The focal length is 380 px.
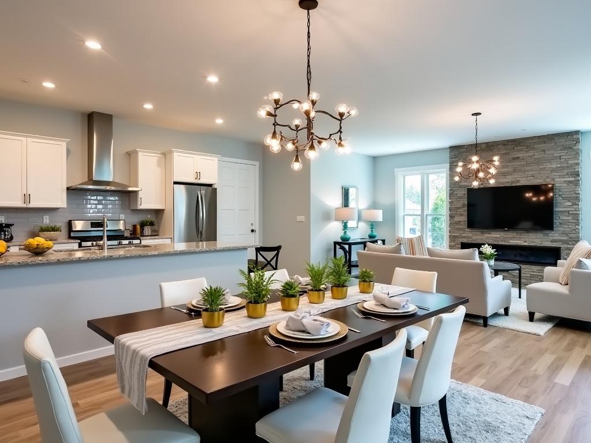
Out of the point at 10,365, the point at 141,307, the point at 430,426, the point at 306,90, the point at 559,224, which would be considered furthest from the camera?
the point at 559,224

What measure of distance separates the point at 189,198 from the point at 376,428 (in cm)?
500

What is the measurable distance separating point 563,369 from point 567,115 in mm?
3822

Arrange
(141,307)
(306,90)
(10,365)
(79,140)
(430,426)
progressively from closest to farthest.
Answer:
(430,426) < (10,365) < (141,307) < (306,90) < (79,140)

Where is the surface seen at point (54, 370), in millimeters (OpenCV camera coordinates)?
(-776, 478, 1217)

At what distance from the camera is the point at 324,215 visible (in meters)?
7.37

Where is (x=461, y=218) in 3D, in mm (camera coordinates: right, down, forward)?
(3355, -53, 7645)

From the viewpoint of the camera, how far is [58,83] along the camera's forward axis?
158 inches

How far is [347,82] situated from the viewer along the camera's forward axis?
402 cm

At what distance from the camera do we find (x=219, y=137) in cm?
677

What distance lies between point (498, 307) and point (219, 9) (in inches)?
168

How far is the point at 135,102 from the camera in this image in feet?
15.3

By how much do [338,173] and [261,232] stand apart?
1982 mm

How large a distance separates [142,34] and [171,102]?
1769 millimetres

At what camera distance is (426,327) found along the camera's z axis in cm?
283

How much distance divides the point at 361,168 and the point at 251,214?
2.74 metres

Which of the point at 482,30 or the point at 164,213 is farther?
the point at 164,213

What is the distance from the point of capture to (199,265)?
3820mm

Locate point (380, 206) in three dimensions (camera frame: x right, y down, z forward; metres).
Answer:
(1.96, -0.35, 8.77)

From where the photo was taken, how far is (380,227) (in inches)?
345

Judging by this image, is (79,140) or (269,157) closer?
(79,140)

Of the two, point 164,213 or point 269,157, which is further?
point 269,157

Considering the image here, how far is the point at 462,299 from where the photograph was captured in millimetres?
2420
